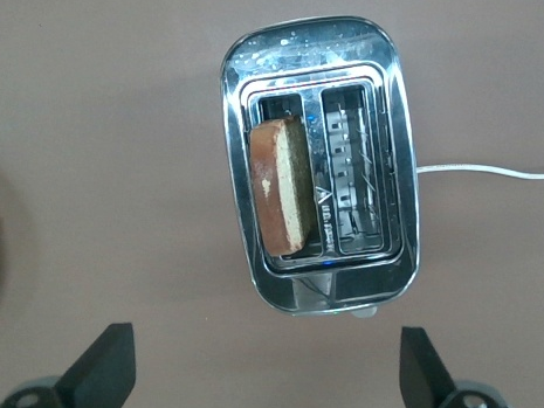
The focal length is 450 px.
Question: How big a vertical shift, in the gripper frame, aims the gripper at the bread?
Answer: 1.9 inches up

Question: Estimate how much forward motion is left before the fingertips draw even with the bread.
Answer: 7.1 inches

